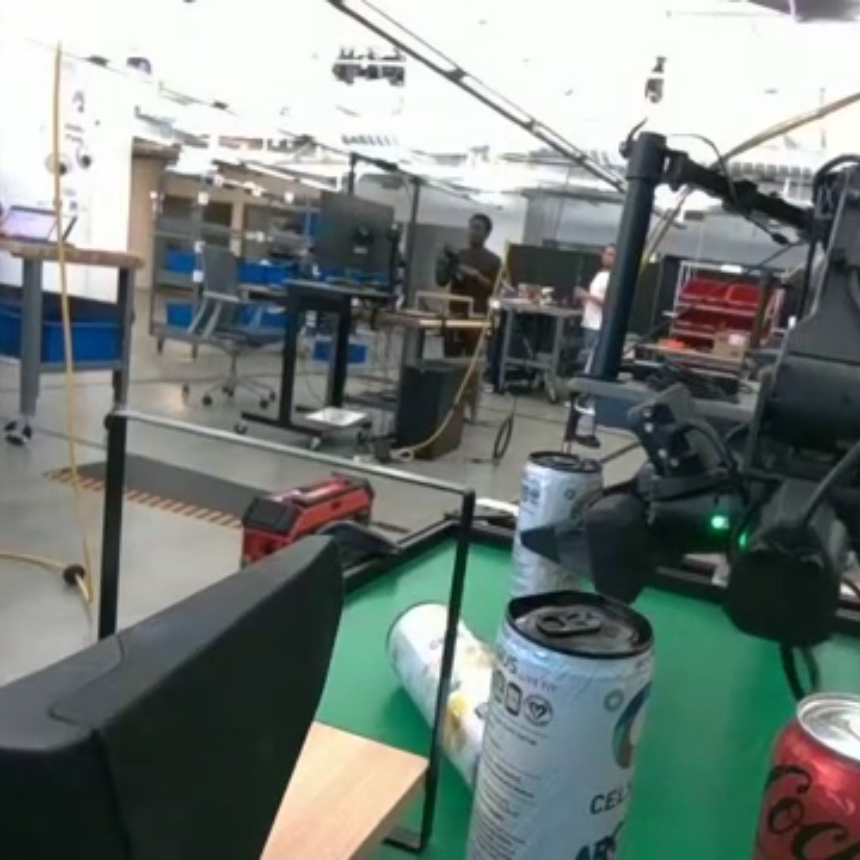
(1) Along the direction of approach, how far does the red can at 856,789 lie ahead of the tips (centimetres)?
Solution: The along-axis distance from the fingertips to the red can at 856,789 works out to 11.1 centimetres.
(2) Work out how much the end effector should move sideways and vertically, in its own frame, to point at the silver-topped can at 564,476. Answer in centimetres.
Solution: Aligning the claw with the silver-topped can at 564,476 in the gripper's frame takes 0.1 centimetres right and 15.0 centimetres down.
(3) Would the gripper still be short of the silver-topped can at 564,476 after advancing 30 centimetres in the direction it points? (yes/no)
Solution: yes
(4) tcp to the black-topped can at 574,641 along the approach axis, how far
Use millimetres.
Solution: To be level with the black-topped can at 574,641, the gripper must still advance 126 millimetres.
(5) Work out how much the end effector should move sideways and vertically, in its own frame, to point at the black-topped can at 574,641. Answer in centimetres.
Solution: The in-plane displacement from the gripper axis to the black-topped can at 574,641 amounts to 0.1 centimetres left and 9.8 centimetres down.
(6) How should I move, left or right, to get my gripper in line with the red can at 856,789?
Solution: To grasp the red can at 856,789, the jaws have to slide right.
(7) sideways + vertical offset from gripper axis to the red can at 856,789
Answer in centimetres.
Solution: The sideways and vertical offset from the gripper's axis to the red can at 856,789 is 9.6 centimetres right and 14.8 centimetres down.
